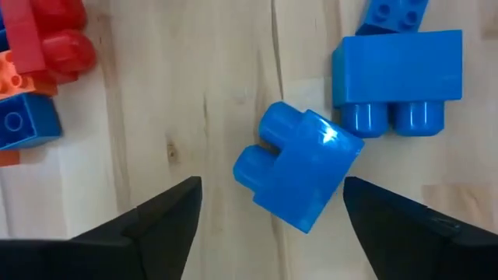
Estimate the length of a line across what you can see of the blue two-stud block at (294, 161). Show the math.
Real size: about 6.3 cm
Edge pixels: (266, 209), (322, 116)
Apparent size = sqrt((322 - 266)^2 + (209 - 116)^2) = 109 px
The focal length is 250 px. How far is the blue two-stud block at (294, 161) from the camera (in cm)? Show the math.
Depth = focal length * real size / apparent size = 250 * 6.3 / 109 = 14.4 cm
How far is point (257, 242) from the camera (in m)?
0.181
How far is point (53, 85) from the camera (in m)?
0.187
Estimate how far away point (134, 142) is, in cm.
18.7
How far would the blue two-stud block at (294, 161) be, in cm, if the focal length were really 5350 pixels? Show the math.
Depth = focal length * real size / apparent size = 5350 * 6.3 / 109 = 309.2 cm
